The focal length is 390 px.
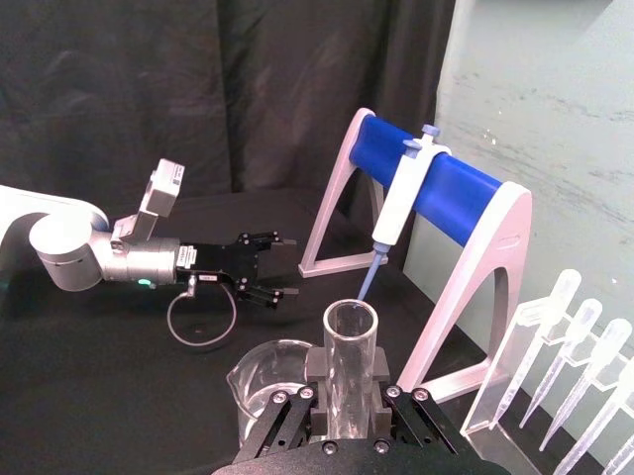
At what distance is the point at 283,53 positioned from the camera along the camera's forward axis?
0.798 meters

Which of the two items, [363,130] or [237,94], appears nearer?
[363,130]

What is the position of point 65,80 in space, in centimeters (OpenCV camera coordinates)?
(-44.3, -28.0, 68.4)

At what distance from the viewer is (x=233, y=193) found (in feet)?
3.011

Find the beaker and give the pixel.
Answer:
(259, 379)

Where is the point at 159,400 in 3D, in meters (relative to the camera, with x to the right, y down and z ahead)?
(-0.176, 0.183, 0.437)

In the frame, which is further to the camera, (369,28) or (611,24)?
(369,28)

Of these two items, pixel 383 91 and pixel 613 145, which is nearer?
pixel 613 145

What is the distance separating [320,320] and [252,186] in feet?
1.522

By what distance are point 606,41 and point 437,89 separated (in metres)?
0.355

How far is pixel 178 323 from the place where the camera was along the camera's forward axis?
1.769 ft

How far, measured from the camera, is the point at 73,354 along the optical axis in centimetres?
48.0

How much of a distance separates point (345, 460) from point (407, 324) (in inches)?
19.85

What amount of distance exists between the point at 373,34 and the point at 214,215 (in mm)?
514

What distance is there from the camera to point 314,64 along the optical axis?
827 mm

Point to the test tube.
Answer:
(352,360)

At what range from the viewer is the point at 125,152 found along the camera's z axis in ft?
2.570

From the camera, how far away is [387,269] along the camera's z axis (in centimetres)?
69.6

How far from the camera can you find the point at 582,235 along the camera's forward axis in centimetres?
67.6
